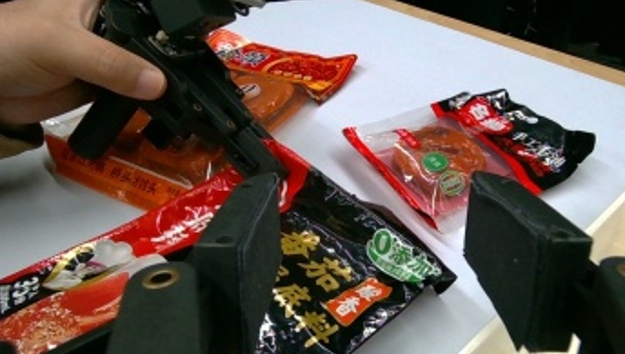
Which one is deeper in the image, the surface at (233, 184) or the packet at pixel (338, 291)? the surface at (233, 184)
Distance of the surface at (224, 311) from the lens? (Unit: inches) 2.8in
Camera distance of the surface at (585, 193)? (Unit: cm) 25.3cm
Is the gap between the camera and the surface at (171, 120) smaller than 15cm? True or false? false
